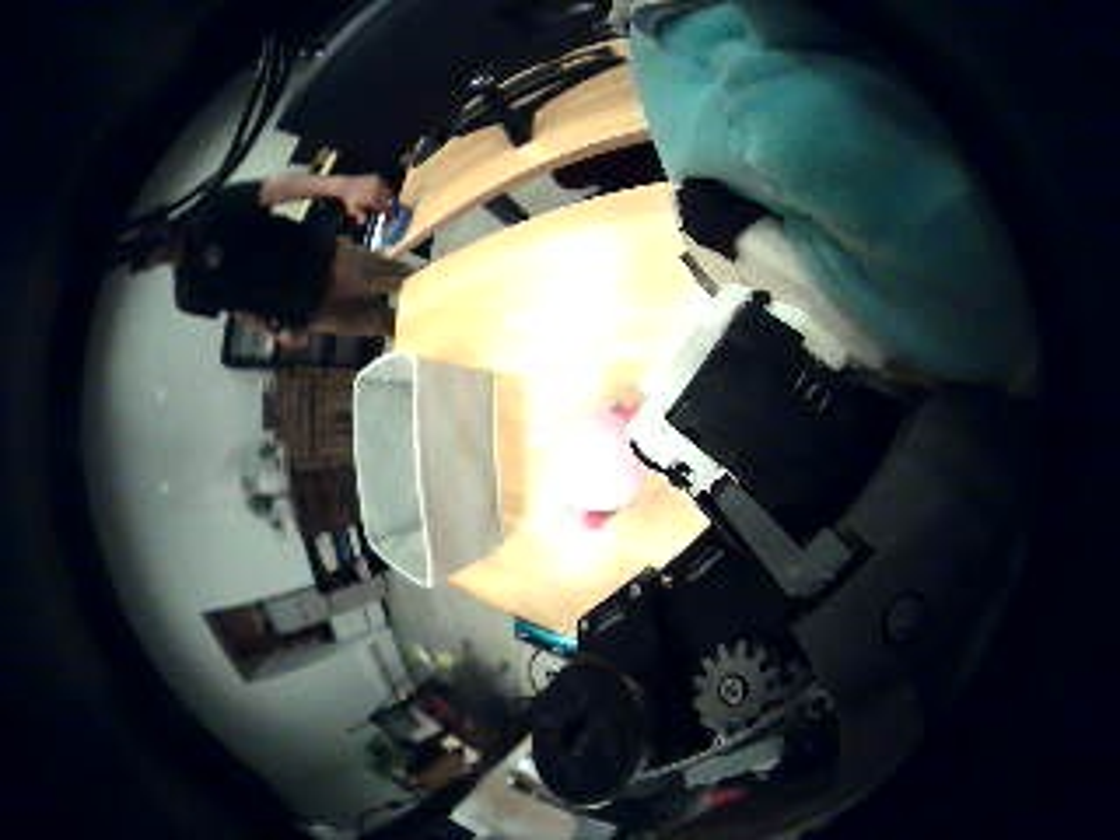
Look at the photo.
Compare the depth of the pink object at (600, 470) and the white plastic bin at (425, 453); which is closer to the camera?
pink object
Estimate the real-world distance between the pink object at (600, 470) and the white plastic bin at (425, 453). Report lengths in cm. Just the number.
22.6
